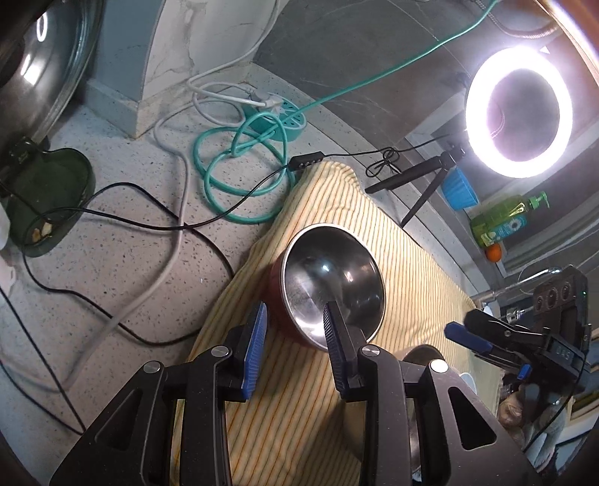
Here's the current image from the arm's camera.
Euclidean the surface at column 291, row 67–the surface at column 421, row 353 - 52 centimeters
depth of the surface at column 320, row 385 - 19 centimeters
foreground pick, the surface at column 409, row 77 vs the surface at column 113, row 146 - the surface at column 113, row 146
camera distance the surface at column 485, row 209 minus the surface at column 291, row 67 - 16 centimeters
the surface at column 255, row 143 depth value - 32 centimeters
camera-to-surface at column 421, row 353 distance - 18 centimeters
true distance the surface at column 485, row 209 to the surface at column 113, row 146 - 88 centimeters
